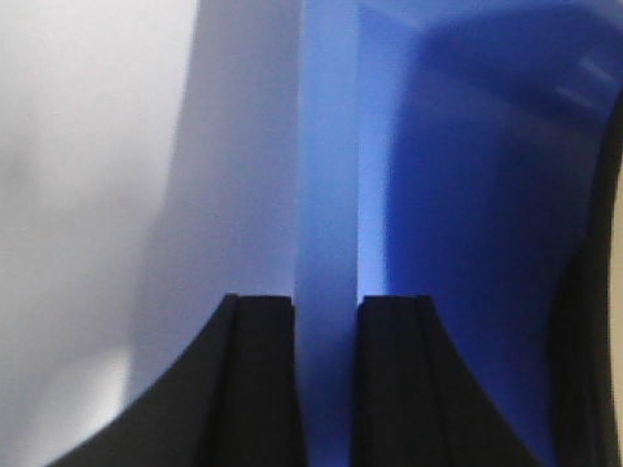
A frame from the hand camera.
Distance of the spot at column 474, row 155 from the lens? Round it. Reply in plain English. Roughly 25 centimetres.
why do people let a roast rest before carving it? resting helps the meat hold onto its juices when it's cut.
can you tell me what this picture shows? it's a blurry close-up of black gripper jaws at a blue strip or rim, with a pale grey surface on the left, deep blue on the right, and a black and tan edge at the far right.
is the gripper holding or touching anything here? it looks like its dark jaws are closed around a raised edge that runs up the middle of the view.
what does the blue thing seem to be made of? it looks like smooth, slightly shiny plastic, though the blur makes it hard to be sure.
